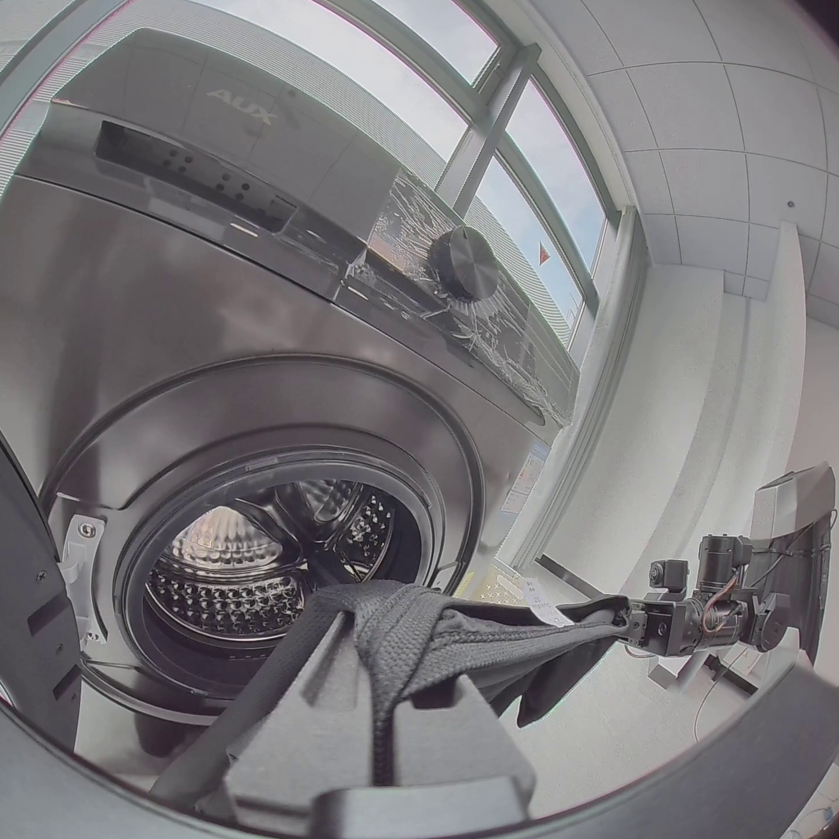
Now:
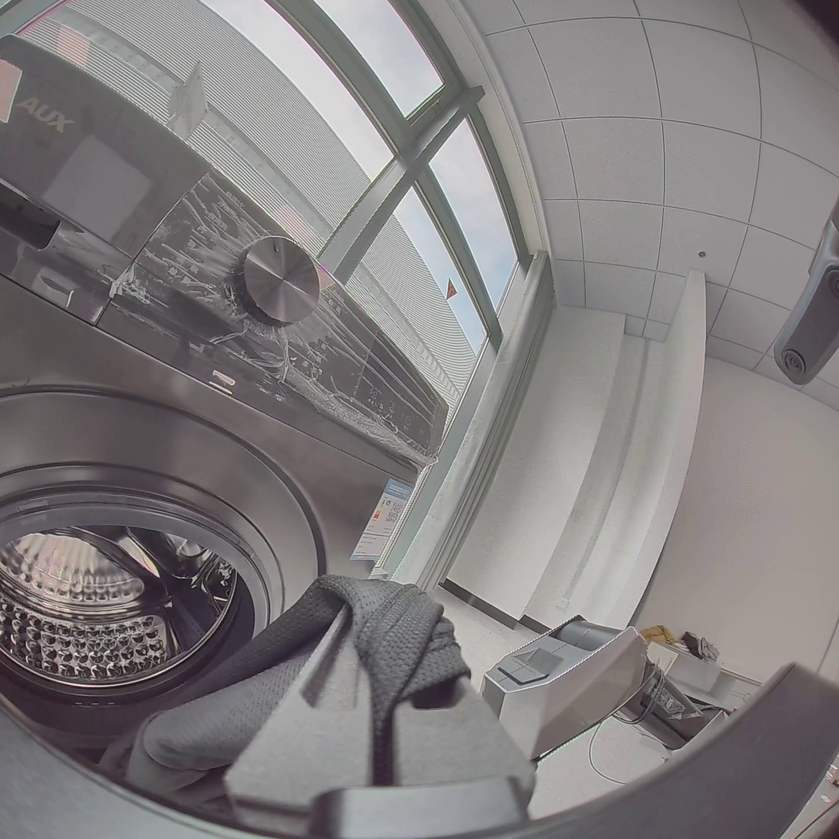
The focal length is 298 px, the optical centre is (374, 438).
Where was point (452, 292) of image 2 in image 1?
[544, 256]
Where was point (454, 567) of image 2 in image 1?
[551, 543]
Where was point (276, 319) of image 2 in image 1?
[475, 297]
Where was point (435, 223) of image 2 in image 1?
[520, 188]
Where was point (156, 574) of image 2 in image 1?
[295, 537]
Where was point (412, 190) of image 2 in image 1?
[494, 159]
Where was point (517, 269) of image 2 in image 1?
[607, 228]
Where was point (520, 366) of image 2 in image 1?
[619, 330]
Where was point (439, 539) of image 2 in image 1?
[540, 513]
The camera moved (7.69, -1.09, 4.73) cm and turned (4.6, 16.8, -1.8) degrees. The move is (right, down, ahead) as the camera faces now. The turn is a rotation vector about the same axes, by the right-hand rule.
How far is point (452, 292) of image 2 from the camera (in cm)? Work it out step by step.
Match in image 1: (544, 256)
Lens distortion: too large to triangulate
Depth ~ 160.7 cm
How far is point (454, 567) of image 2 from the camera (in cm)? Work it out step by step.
Match in image 1: (551, 543)
Lens distortion: too large to triangulate
Depth ~ 226.1 cm
